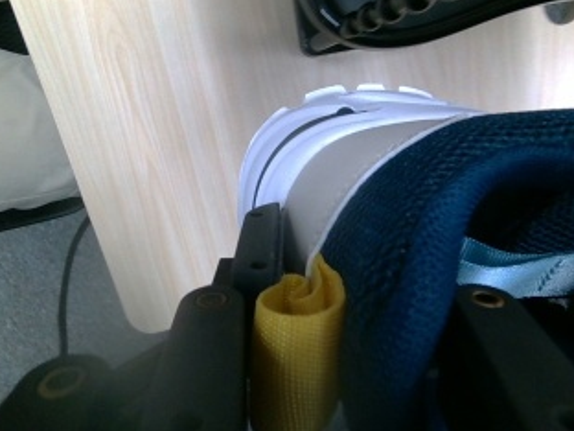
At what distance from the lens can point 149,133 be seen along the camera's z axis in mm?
373

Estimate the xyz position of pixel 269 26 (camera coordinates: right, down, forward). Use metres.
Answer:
(-0.016, -0.172, 0.363)

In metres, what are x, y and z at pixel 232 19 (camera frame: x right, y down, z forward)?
(-0.049, -0.176, 0.356)

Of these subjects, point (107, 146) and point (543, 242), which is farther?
point (107, 146)

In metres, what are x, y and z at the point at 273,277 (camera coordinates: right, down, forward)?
(-0.003, 0.012, 0.080)

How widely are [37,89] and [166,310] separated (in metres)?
0.286

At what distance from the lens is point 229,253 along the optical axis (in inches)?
16.46

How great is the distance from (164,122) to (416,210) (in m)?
0.341

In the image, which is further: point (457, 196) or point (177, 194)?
point (177, 194)

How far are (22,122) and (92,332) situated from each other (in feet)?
2.723

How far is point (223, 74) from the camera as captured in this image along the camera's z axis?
369 mm

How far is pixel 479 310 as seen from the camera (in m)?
0.069

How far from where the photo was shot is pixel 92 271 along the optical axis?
1.052 metres

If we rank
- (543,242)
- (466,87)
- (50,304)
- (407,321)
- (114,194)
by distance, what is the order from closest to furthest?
(407,321) → (543,242) → (114,194) → (466,87) → (50,304)

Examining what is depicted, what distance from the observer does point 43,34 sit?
1.104ft

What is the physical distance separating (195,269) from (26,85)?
11.12 inches

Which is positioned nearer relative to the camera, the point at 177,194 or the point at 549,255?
the point at 549,255

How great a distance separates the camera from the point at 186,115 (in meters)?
0.374

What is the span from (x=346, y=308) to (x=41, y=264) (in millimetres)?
1146

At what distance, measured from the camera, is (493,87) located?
41.5cm

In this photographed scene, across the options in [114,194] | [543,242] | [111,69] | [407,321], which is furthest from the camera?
[114,194]

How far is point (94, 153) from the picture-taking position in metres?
0.369

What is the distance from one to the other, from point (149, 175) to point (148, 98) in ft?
0.235
